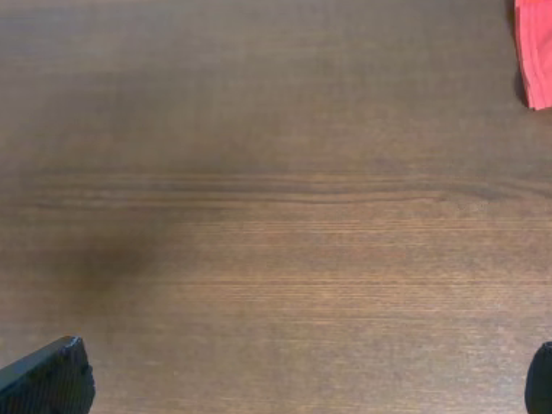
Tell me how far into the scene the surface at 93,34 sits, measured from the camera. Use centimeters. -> approximately 54.8 centimeters
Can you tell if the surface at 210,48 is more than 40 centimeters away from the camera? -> yes
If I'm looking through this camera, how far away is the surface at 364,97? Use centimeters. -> approximately 45.5 centimeters
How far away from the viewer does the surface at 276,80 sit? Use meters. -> approximately 0.481 meters
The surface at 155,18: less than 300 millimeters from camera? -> no
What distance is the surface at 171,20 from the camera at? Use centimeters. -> approximately 54.0 centimeters
